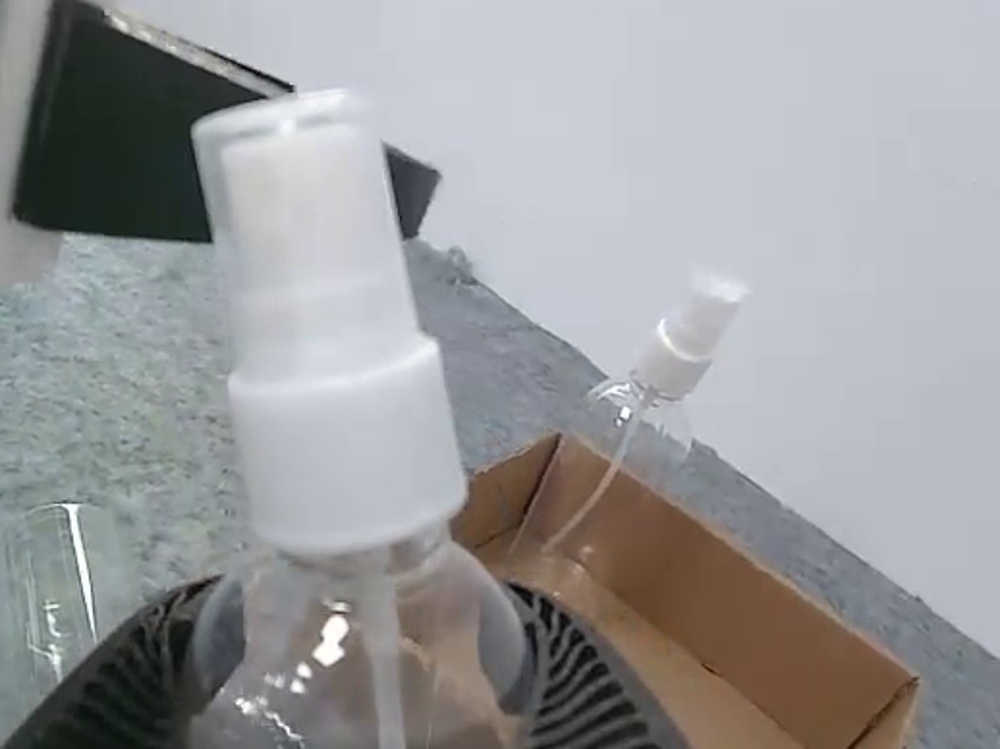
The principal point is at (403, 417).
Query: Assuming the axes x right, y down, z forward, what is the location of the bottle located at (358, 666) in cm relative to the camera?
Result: (-0.5, 2.7, 9.4)
